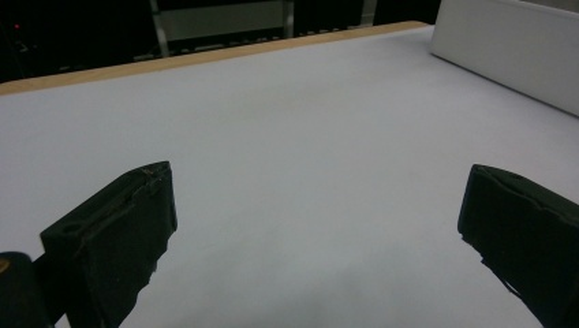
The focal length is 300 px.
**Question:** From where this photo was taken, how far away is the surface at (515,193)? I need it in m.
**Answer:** ~0.073 m

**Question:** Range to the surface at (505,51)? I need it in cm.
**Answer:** ~36.5 cm

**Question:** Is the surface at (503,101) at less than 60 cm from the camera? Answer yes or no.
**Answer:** Yes

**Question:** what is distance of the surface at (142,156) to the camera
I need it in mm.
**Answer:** ~254 mm

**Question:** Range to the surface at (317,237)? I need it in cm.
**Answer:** ~19.6 cm

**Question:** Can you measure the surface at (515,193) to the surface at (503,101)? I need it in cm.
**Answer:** ~35.2 cm

